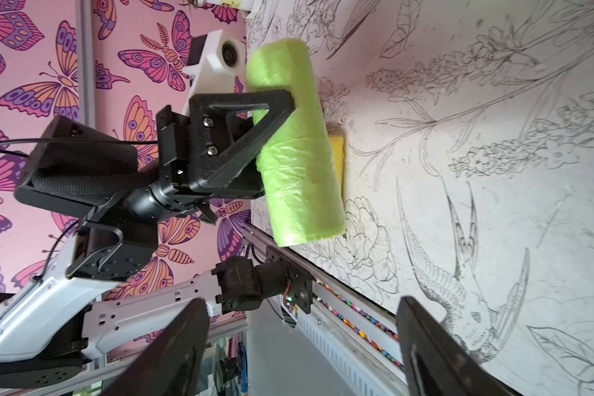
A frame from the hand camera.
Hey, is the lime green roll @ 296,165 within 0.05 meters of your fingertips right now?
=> No
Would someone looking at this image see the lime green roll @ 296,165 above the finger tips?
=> Yes
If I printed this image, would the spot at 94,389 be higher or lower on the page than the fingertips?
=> Lower
